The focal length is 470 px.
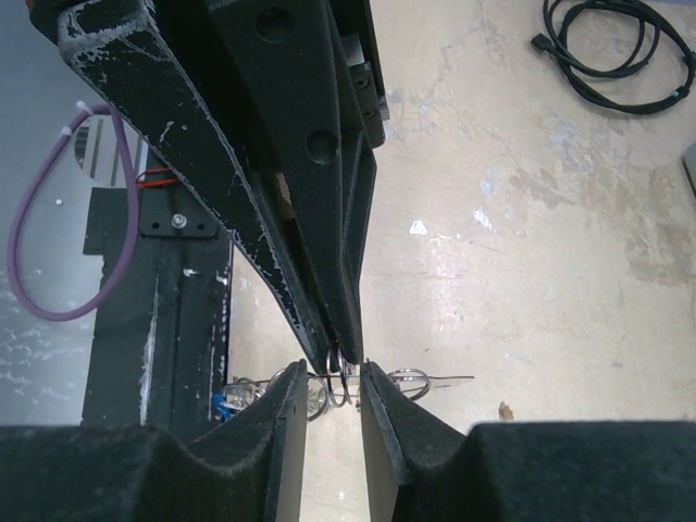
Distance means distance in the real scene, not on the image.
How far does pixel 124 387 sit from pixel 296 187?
13.05 inches

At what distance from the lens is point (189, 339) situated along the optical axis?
404mm

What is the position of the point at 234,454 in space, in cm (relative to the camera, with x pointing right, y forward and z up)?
(-1.7, 7.1, -3.0)

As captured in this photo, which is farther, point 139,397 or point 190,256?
point 190,256

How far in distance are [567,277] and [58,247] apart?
1.586 ft

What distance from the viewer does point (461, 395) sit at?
16.79 inches

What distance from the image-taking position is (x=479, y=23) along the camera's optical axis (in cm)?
57.3

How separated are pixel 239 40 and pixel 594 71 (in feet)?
1.920

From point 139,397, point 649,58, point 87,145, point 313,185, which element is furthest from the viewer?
point 649,58

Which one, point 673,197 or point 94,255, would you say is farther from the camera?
point 673,197

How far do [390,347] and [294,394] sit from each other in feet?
1.078

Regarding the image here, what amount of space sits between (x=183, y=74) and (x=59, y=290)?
37.0 centimetres

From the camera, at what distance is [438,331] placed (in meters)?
0.442

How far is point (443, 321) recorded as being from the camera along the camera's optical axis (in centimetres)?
44.6

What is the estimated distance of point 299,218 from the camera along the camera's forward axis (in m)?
0.130

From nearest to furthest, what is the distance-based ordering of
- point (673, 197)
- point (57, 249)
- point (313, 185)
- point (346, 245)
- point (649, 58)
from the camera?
point (313, 185), point (346, 245), point (57, 249), point (673, 197), point (649, 58)

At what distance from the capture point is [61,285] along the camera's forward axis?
1.312 feet

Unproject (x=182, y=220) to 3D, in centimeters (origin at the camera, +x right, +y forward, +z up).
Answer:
(-15.2, 43.1, 3.7)

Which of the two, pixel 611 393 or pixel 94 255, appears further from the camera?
pixel 611 393

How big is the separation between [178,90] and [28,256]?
0.385 meters

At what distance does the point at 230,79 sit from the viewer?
0.383 feet

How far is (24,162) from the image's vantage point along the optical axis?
42.9 centimetres

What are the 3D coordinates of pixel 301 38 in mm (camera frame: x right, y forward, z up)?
(-10, 98, 46)
